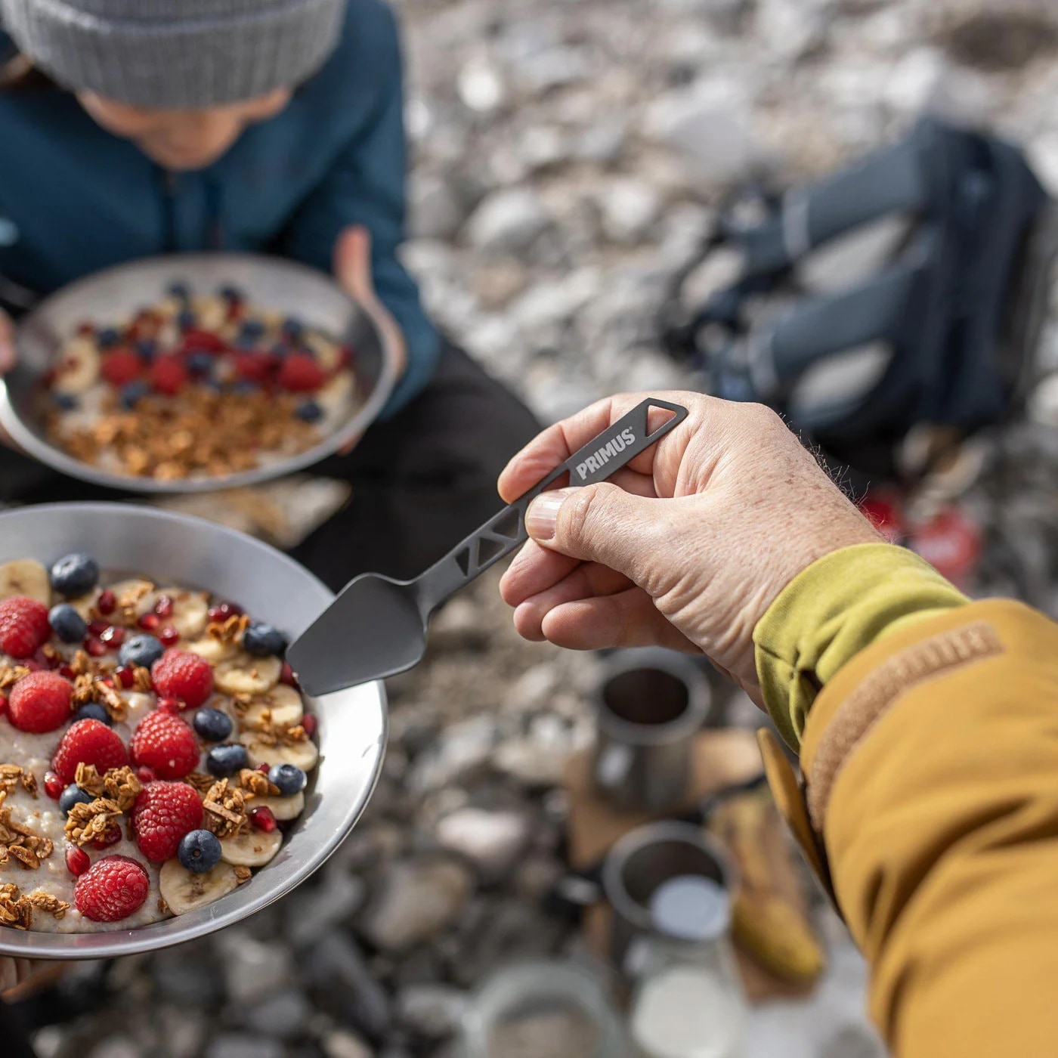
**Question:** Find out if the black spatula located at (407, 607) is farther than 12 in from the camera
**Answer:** Yes.

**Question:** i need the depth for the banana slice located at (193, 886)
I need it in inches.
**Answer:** 24.7 in.

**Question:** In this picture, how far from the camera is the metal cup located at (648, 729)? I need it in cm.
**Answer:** I'd estimate 97.9 cm.

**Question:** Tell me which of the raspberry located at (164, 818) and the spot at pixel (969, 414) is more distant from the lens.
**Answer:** The farther one is the spot at pixel (969, 414).

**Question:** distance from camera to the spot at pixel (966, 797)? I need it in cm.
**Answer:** It's roughly 48.2 cm from the lens.

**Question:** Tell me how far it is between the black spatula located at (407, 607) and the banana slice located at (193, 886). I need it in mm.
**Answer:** It's about 130 mm.

